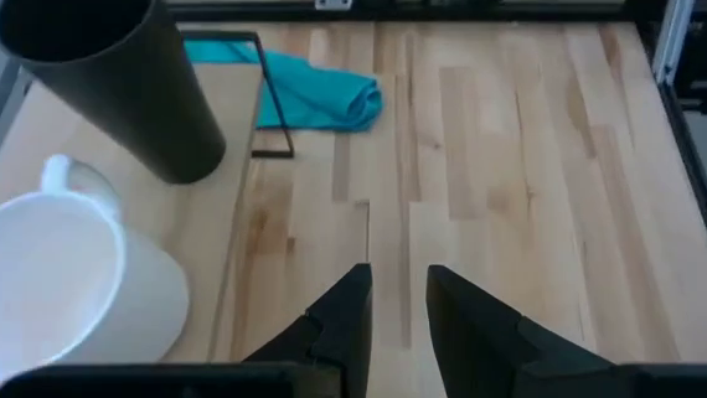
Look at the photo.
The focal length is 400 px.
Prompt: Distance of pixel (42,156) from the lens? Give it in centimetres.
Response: 31.6 centimetres

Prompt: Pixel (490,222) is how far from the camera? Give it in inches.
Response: 17.1 inches

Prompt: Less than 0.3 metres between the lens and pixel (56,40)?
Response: yep

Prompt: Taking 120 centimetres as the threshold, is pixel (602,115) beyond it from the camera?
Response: nope

